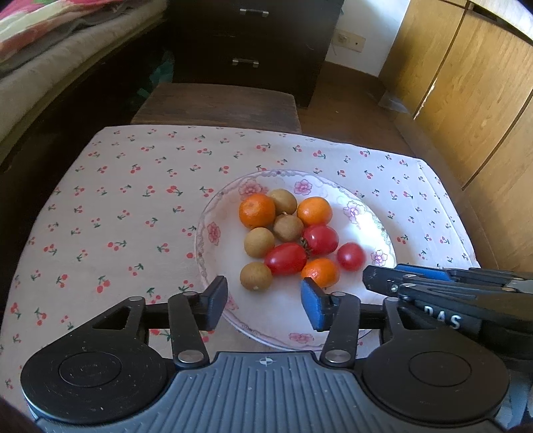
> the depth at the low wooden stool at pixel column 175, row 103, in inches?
14.7in
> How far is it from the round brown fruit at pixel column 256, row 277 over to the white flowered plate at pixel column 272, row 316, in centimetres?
3.6cm
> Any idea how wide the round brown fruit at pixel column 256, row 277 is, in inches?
1.0in
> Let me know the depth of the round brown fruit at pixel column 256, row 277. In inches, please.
7.6in
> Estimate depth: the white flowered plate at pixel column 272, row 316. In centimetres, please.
19.2cm
